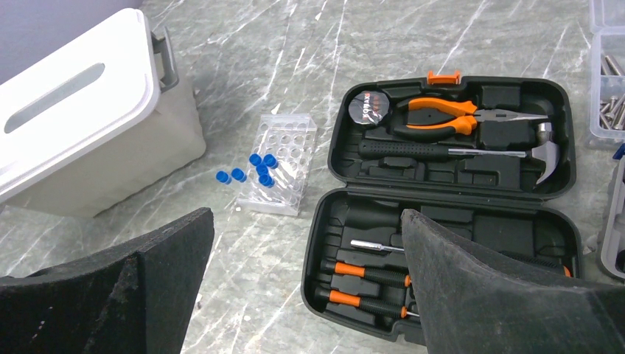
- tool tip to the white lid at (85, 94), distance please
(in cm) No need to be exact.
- About 41 centimetres straight-line.
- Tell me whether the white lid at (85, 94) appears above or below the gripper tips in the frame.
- In the frame, the white lid at (85, 94) is above the gripper tips.
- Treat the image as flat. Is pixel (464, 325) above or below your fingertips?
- In the image, pixel (464, 325) is below the fingertips.
